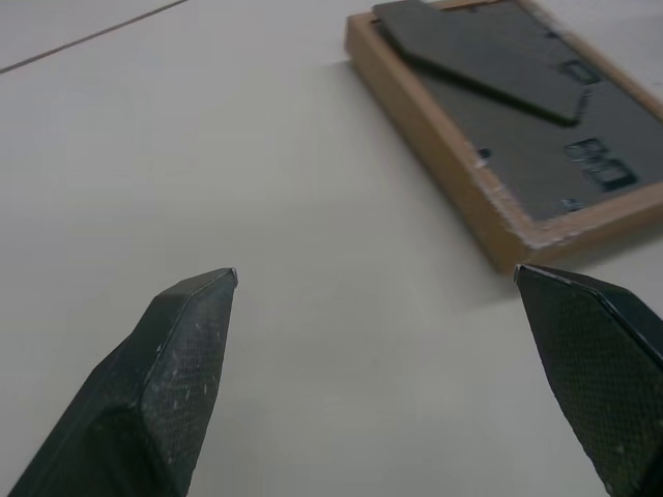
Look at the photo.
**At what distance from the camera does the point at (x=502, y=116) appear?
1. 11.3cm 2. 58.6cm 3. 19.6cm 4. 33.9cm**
3

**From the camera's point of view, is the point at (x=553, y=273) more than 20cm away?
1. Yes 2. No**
2

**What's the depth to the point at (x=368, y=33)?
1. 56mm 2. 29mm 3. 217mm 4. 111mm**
3

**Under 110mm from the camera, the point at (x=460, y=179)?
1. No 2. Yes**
1

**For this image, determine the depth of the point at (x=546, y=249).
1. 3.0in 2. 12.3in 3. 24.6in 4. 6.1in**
4

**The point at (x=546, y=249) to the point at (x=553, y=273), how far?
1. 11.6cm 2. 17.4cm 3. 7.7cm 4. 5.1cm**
3

